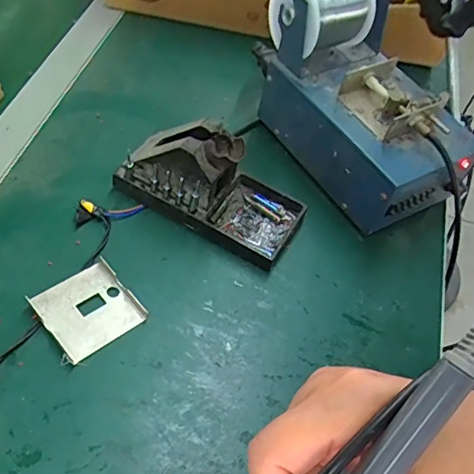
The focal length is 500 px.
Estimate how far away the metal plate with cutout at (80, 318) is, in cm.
38.7
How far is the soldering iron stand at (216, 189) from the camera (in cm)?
43.3
